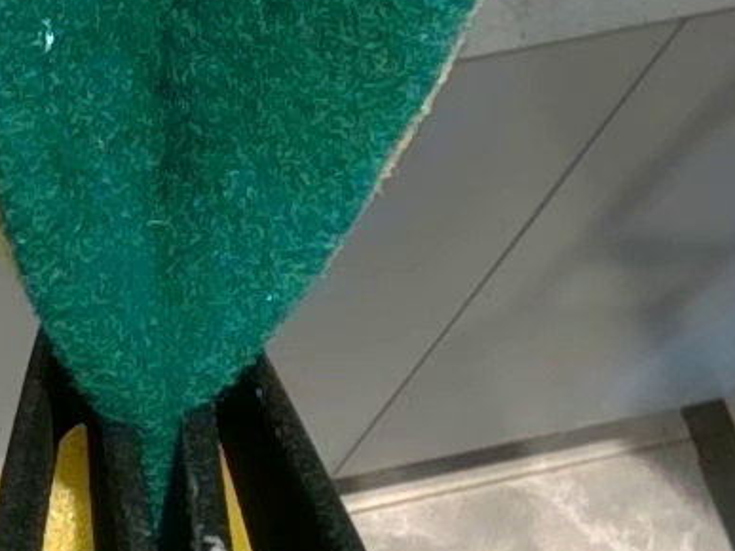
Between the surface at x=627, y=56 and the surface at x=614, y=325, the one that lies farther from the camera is the surface at x=614, y=325.
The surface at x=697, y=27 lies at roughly 0.49 metres from the camera.
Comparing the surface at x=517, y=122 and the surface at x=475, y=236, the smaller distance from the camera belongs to the surface at x=517, y=122.
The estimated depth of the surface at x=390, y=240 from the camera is 0.61 metres.
